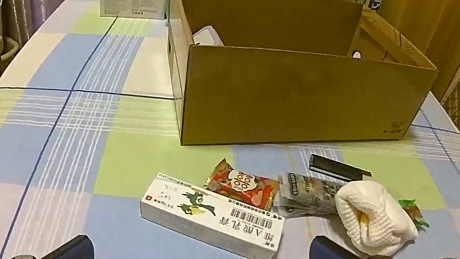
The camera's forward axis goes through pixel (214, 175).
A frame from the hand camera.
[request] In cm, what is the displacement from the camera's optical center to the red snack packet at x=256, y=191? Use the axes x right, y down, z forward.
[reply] 5.3, 3.3, 32.8
